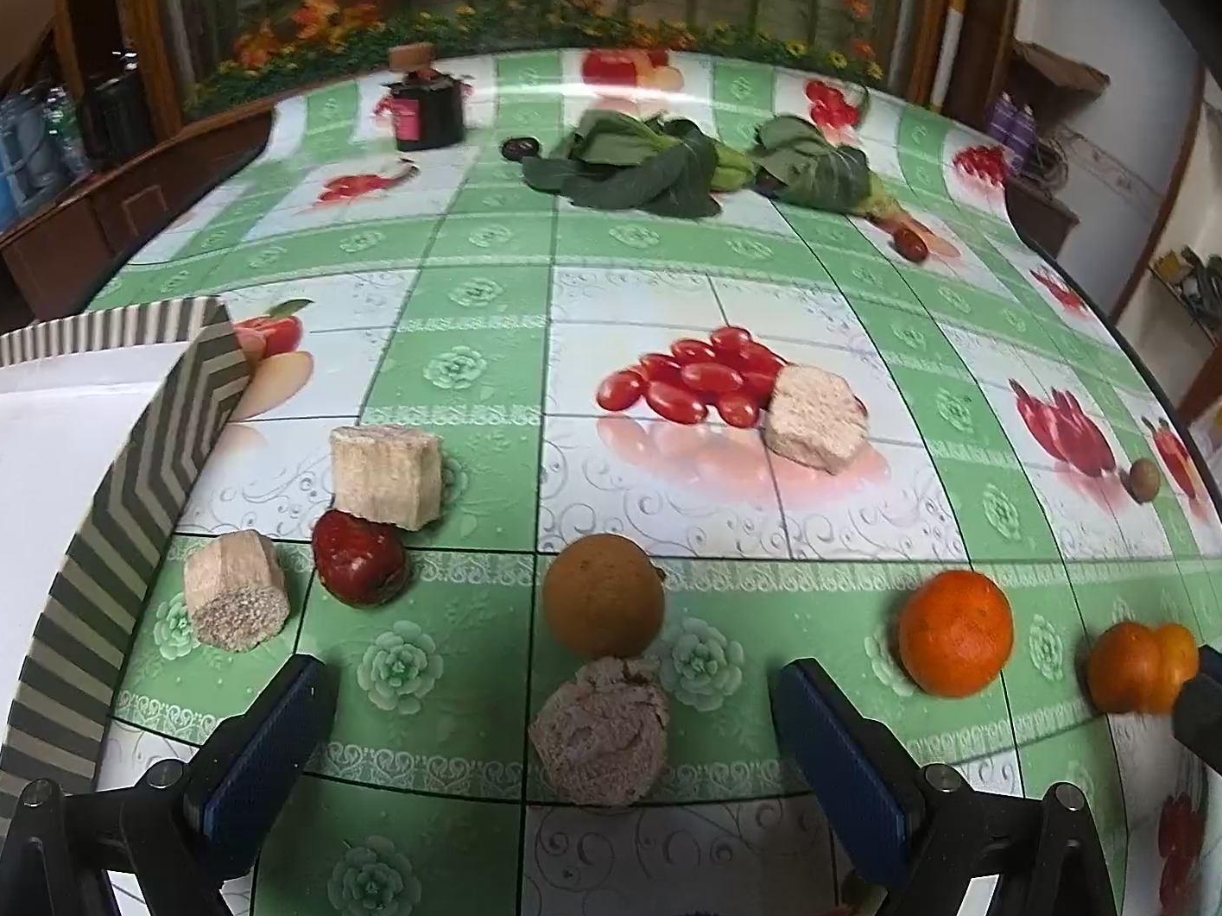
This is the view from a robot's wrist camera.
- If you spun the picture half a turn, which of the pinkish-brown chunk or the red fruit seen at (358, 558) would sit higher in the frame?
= the pinkish-brown chunk
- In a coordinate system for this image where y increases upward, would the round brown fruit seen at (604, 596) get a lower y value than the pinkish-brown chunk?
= no
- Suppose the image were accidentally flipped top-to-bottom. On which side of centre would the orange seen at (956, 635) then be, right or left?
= right
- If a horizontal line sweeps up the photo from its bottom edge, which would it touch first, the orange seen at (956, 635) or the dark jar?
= the orange
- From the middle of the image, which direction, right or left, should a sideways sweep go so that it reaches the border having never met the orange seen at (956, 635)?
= left
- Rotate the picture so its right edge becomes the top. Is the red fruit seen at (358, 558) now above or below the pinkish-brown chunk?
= below
